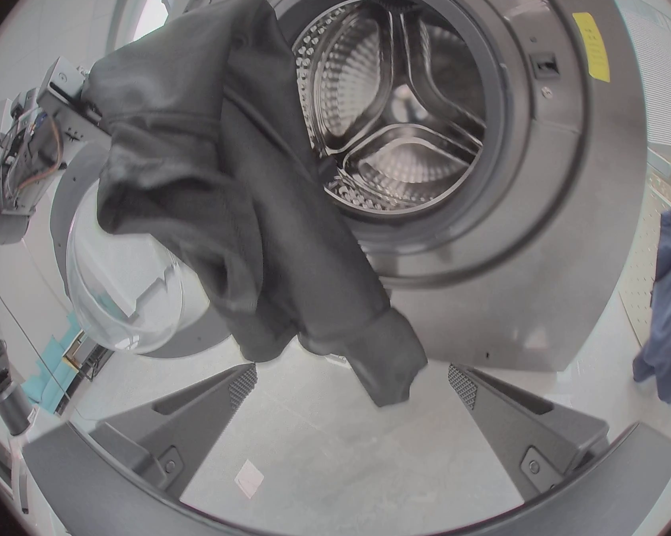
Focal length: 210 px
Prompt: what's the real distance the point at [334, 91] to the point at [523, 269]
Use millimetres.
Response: They're about 532 millimetres apart.

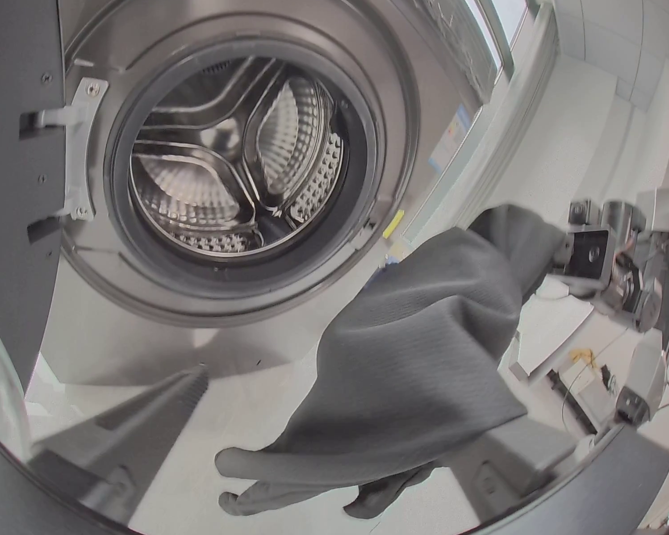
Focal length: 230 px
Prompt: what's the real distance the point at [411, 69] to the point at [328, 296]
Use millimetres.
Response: They're about 387 millimetres apart.

